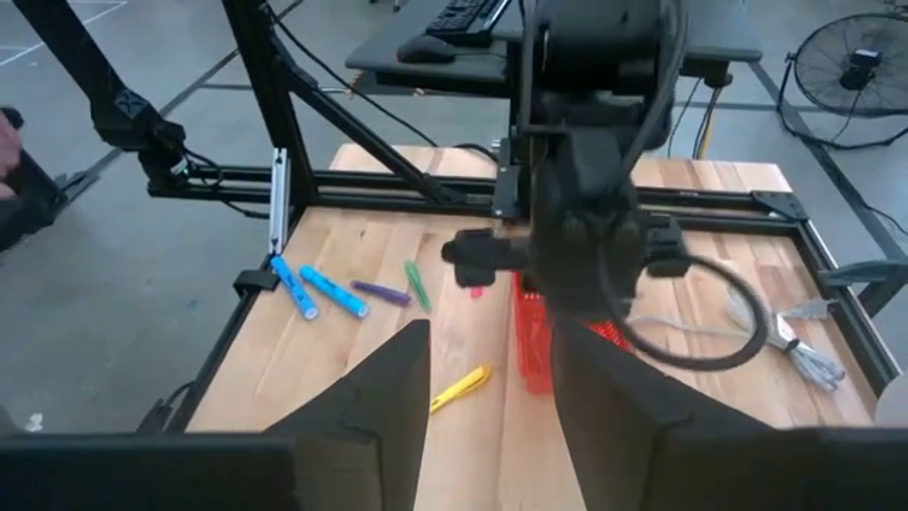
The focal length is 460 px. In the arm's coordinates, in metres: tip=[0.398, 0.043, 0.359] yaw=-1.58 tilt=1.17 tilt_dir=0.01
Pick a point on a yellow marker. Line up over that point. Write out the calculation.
Yellow marker: at (471, 382)
Going straight down, the gripper lands: below the picture
Error right in the picture: about -0.002 m
Error up in the picture: about 0.206 m
Picture right, in the arm's axes = (cos(yaw), sin(yaw)) = (cos(-1.58), sin(-1.58)) = (-0.009, -1.000)
Picture up, in the arm's axes = (-sin(yaw), cos(yaw)) = (1.000, -0.009)
Move = error right * picture right + error up * picture up = -0.002 * (-0.009, -1.000) + 0.206 * (1.000, -0.009) = (0.206, 0.000) m
New position = tip + move = (0.398, 0.043) + (0.206, 0.000) = (0.604, 0.043) m
Distance to move = sqrt(0.206^2 + 0.000^2) = 0.206 m
Lined up already (within 0.02 m)? 0.206 >= 0.02, so no
